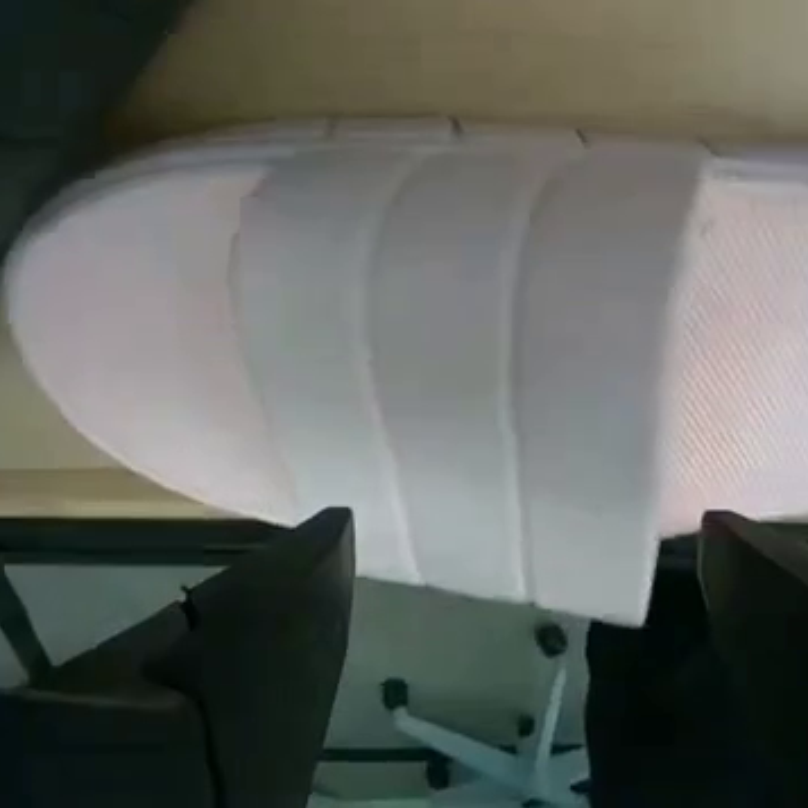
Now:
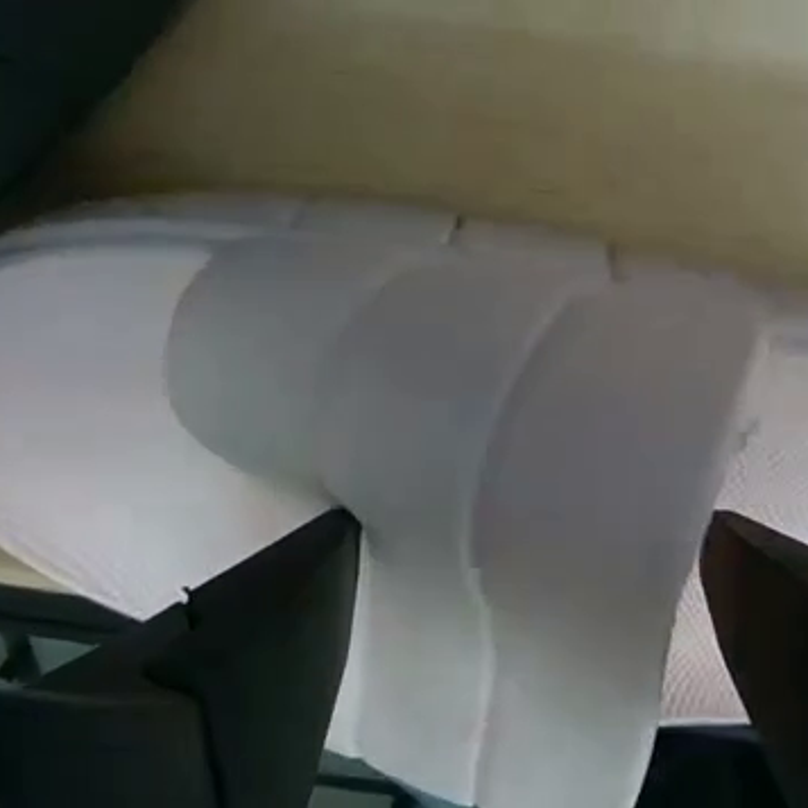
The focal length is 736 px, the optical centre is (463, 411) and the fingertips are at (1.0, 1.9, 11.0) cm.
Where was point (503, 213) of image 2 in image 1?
[484, 115]
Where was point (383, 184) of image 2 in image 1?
[385, 104]
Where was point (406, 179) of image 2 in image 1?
[404, 98]
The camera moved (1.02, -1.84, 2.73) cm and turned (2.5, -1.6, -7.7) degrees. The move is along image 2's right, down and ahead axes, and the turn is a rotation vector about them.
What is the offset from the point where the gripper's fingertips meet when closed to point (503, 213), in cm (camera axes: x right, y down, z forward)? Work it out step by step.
Same point in image 1: (484, 115)
Lens distortion: small
Without the rotation = (484, 115) rotated by (-2.5, 1.6, 7.7) degrees = (541, 158)
Shift in y = 158 - 213 = -55 px
Pixels from centre = 158 - 411 = -253 px
Depth = (focal length * move down - pixels from centre * move ahead) / shift = (736 * (-1.84) - (-253) * 2.73) / (-55) = (-1354.24 - (-690.69)) / (-55) = -663.55 / (-55) = 12.1 cm
Right of the camera = (x - centre x) * depth / focal length = (503 - 463) * 12.1 / 736 = 0.7 cm
Down from the camera = (y - centre y) * depth / focal length = (213 - 411) * 12.1 / 736 = -3.3 cm
Offset = (right, down, depth) - fingertips = (0.7, -3.3, 12.1) - (1.0, 1.9, 11.0) = (-0.3, -5.2, 1.1) cm
Between the fingers? no
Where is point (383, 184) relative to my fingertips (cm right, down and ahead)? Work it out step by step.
Same point in image 1: (385, 104)
Lens distortion: small
Without the rotation = (385, 104) rotated by (-2.5, 1.6, 7.7) degrees = (446, 135)
Shift in x = 446 - 383 = 63 px
Pixels from centre = 446 - 463 = -17 px
Depth = (focal length * move right - pixels from centre * move ahead) / shift = (736 * 1.02 - (-17) * 2.73) / 63 = (750.72 - (-46.41)) / 63 = 797.13 / 63 = 12.7 cm
Right of the camera = (x - centre x) * depth / focal length = (383 - 463) * 12.7 / 736 = -1.4 cm
Down from the camera = (y - centre y) * depth / focal length = (184 - 411) * 12.7 / 736 = -3.9 cm
Offset = (right, down, depth) - fingertips = (-1.4, -3.9, 12.7) - (1.0, 1.9, 11.0) = (-2.4, -5.8, 1.7) cm
Between the fingers? no
